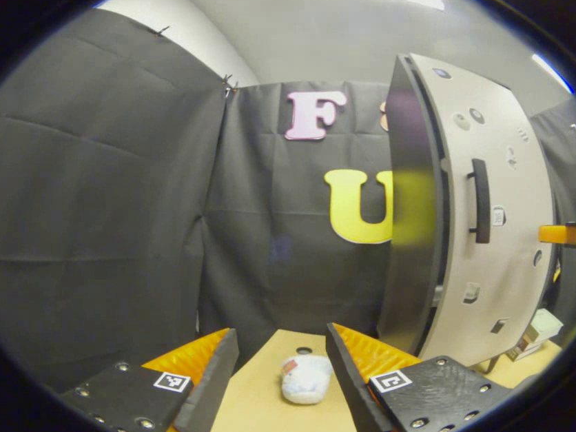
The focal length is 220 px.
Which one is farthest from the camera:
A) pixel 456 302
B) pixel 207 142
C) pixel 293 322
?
pixel 207 142

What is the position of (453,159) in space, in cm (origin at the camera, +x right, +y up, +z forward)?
(27.7, 10.8, 28.2)

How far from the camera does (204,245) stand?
0.923m

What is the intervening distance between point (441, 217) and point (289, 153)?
75.0 cm

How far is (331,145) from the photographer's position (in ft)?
3.017

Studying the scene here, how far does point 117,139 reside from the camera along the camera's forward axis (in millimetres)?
520

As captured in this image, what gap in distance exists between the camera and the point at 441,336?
27.0 cm

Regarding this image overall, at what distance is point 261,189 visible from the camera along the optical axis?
93.4 centimetres

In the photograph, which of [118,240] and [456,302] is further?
[118,240]

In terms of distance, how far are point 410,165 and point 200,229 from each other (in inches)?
33.51

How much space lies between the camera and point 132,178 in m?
0.599

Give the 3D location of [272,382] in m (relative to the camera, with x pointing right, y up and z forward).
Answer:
(-0.038, -0.531, 0.449)

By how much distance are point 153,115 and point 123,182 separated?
32.8 centimetres

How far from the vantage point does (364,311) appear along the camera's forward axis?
0.764m

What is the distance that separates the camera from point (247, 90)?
42.32 inches

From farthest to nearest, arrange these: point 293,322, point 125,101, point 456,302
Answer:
point 293,322
point 125,101
point 456,302

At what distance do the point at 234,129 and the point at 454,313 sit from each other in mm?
1167

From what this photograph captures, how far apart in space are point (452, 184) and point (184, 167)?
91.7 centimetres

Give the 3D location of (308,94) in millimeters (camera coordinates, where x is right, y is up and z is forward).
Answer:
(112, 725, 989)

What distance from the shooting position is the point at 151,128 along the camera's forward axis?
65.5cm

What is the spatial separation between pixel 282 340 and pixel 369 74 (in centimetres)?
286.9
